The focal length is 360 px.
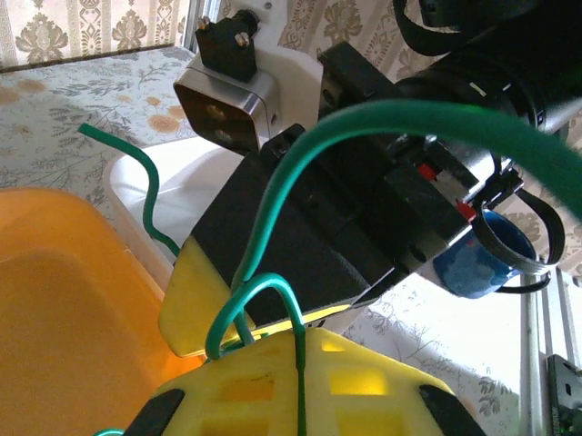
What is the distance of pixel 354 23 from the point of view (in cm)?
55.2

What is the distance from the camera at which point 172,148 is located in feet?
1.157

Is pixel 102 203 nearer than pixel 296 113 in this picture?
No

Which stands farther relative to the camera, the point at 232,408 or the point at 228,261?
the point at 228,261

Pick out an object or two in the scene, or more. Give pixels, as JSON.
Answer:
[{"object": "green cable", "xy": [408, 115]}]

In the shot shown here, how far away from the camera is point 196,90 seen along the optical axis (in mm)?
148

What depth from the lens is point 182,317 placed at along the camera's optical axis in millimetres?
111

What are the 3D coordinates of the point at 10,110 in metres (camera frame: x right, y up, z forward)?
(-0.319, 0.122, 0.394)

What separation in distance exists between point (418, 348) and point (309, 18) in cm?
52.4

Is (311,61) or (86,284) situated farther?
(86,284)

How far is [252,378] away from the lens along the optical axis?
72 millimetres

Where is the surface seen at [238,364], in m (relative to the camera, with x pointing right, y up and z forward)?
(-0.011, -0.030, 0.073)

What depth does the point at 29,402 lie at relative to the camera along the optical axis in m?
0.223

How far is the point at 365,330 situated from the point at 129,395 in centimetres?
21.9

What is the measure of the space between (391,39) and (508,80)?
0.470 m

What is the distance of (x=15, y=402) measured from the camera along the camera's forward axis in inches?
8.70

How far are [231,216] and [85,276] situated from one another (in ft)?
0.794

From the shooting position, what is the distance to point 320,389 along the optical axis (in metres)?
0.063
